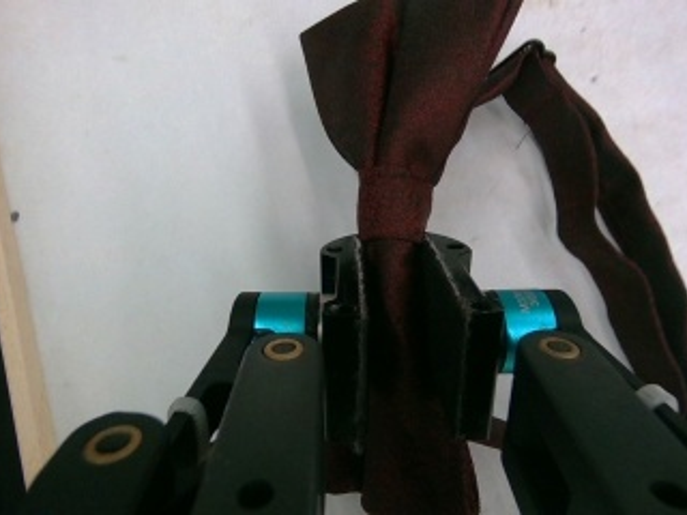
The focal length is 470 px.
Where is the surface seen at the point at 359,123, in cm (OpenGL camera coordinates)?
(0.4, 3.1, -10.7)

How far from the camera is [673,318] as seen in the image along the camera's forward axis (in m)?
0.126

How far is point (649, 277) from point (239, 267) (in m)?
0.115

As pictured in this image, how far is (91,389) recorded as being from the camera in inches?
5.04

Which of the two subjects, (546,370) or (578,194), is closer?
(546,370)

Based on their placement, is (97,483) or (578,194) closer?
(97,483)

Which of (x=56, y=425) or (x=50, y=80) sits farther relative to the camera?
(x=50, y=80)

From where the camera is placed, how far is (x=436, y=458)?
9.3 cm

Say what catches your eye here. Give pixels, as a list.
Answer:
- bow tie (404,127)

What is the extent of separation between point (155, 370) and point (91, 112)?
8.6 cm

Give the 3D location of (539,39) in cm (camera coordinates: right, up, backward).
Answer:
(6.1, 6.8, -14.5)

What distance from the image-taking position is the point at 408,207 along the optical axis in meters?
0.105

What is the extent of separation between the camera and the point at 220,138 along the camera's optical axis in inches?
5.74

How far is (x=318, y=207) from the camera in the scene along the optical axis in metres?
0.139

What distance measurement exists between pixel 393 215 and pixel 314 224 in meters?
0.039

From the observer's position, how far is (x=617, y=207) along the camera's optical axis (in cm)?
13.4

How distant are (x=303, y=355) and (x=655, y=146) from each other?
0.433 ft

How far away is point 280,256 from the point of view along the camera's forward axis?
0.444 feet
